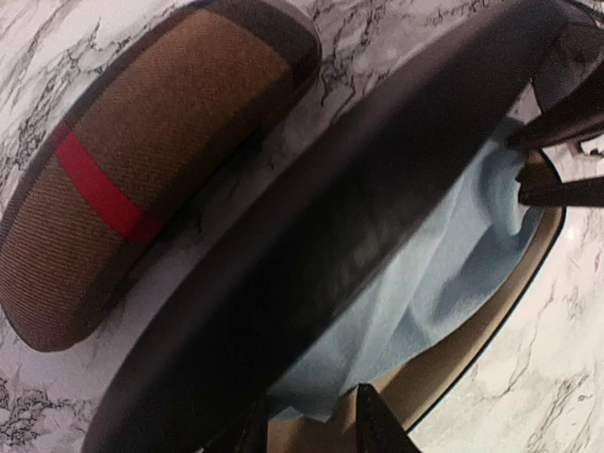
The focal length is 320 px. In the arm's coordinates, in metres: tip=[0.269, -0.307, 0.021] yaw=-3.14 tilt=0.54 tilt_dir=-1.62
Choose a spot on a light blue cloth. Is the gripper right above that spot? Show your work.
Light blue cloth: pixel (468, 245)
Going straight down, the gripper lands at: (310, 399)
Error right in the image ≈ 0.056 m
Error up in the image ≈ 0.048 m
Image right, in the arm's axes = (cos(yaw), sin(yaw)) = (cos(-3.14), sin(-3.14)) = (-1.000, -0.002)
Image up, in the arm's axes = (-sin(yaw), cos(yaw)) = (0.002, -1.000)
Move = error right * image right + error up * image up = 0.056 * (-1.000, -0.002) + 0.048 * (0.002, -1.000) = (-0.056, -0.048) m
Target = tip + move = (0.269, -0.307) + (-0.056, -0.048) = (0.213, -0.355) m
Distance to move = sqrt((-0.056)^2 + (-0.048)^2) = 0.074 m
Lined up (within 0.02 m)? 0.074 >= 0.02, so no
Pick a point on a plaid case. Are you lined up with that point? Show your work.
Plaid case: pixel (212, 75)
Going straight down, the gripper lands at: (310, 399)
Error right in the image ≈ -0.027 m
Error up in the image ≈ 0.095 m
Image right, in the arm's axes = (cos(yaw), sin(yaw)) = (cos(-3.14), sin(-3.14)) = (-1.000, -0.002)
Image up, in the arm's axes = (-sin(yaw), cos(yaw)) = (0.002, -1.000)
Move = error right * image right + error up * image up = -0.027 * (-1.000, -0.002) + 0.095 * (0.002, -1.000) = (0.027, -0.095) m
Target = tip + move = (0.269, -0.307) + (0.027, -0.095) = (0.296, -0.402) m
Distance to move = sqrt(0.027^2 + (-0.095)^2) = 0.099 m
Lined up (within 0.02 m)? 0.099 >= 0.02, so no
